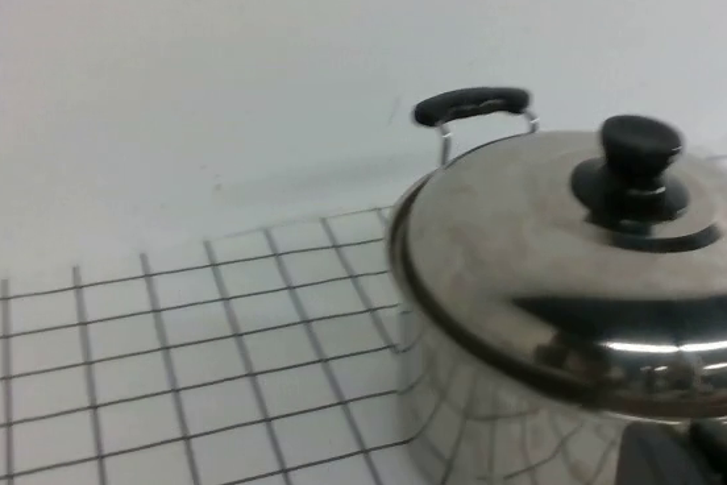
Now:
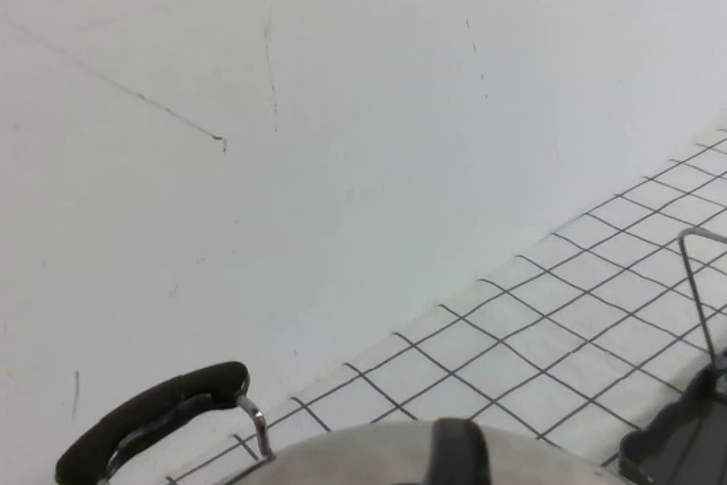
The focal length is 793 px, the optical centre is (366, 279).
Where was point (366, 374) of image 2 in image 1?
hidden
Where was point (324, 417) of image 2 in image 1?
hidden
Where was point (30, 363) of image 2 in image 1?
[374, 77]
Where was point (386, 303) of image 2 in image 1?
hidden
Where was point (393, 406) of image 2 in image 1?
hidden
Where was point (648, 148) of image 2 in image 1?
out of view
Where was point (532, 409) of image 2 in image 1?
hidden
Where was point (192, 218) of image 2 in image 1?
[503, 6]
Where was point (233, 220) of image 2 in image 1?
[528, 18]
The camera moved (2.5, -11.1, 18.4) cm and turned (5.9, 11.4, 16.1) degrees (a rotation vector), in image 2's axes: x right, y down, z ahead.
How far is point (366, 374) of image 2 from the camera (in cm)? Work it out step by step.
Match in image 1: hidden, so can't triangulate
Depth by eye ≈ 54.7 cm
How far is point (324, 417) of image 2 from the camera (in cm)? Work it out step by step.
Match in image 1: hidden, so can't triangulate
Depth by eye ≈ 51.8 cm
